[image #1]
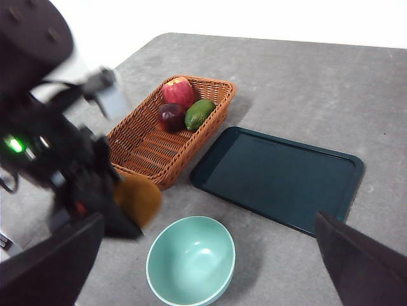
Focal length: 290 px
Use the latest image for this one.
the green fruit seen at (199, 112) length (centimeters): 7.6
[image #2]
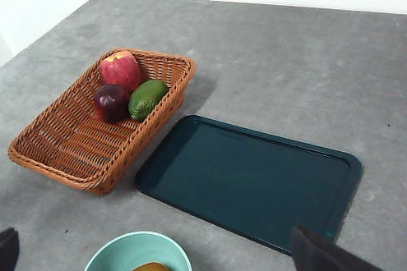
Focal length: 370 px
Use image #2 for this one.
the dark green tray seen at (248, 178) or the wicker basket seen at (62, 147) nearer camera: dark green tray
